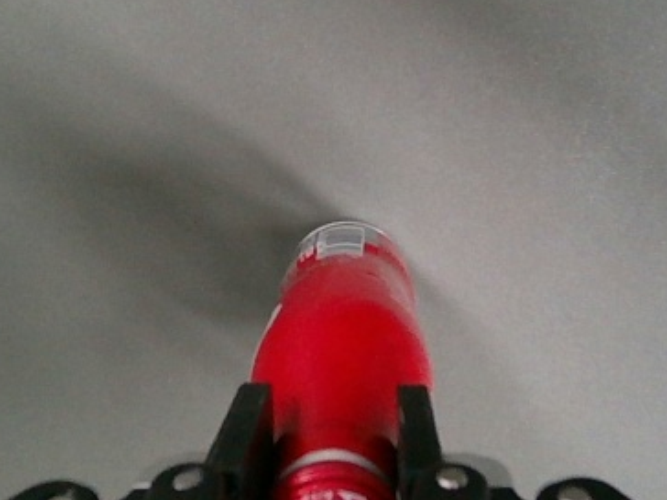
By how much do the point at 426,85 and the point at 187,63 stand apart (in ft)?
0.321

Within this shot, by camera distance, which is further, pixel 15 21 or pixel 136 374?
pixel 136 374

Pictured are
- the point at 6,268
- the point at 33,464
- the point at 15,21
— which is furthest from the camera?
the point at 33,464

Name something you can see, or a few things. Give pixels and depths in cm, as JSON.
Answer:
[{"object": "coke bottle", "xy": [334, 345], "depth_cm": 17.4}]

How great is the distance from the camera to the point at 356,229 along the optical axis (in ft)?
0.943

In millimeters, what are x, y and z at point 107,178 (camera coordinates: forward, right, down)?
(293, -93, -30)

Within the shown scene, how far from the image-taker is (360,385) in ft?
0.524

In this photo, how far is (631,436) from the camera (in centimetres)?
33.3

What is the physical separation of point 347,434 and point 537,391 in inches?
8.05

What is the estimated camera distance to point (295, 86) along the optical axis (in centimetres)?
28.6

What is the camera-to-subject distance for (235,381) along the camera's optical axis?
316 millimetres

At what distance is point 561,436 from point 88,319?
21.8 centimetres

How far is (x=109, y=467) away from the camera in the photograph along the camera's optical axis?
32.3cm

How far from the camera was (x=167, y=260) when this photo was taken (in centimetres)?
30.2

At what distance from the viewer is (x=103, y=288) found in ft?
0.997

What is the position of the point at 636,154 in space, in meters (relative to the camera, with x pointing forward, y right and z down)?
(0.300, 0.133, -0.042)

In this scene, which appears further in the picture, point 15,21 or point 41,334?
point 41,334

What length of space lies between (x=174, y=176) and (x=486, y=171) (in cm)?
13.1
